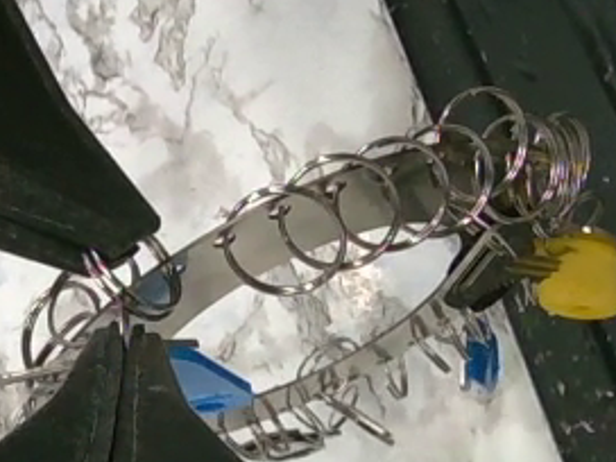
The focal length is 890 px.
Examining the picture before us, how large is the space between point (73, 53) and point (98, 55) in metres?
0.02

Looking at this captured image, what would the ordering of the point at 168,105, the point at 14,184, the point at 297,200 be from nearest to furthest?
the point at 14,184 < the point at 297,200 < the point at 168,105

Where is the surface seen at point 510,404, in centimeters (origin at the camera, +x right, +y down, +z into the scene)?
(7.9, 6.9, 36.7)

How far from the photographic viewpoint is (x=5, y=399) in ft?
1.49

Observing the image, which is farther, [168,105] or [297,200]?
[168,105]

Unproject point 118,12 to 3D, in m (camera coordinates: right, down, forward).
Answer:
(-0.110, -0.127, 0.506)

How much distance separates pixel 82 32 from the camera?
0.51 meters

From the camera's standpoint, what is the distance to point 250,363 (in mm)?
410

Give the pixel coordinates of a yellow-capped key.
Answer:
(580,272)

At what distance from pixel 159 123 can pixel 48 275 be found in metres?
0.10

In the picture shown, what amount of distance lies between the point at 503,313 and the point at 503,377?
0.03 m

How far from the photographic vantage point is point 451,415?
0.37 meters

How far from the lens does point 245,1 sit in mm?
476

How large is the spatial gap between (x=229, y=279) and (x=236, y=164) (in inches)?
11.21

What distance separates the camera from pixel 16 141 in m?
0.14

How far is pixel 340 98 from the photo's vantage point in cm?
43.7

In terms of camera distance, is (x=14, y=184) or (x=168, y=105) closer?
(x=14, y=184)

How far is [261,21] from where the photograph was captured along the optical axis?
468 mm
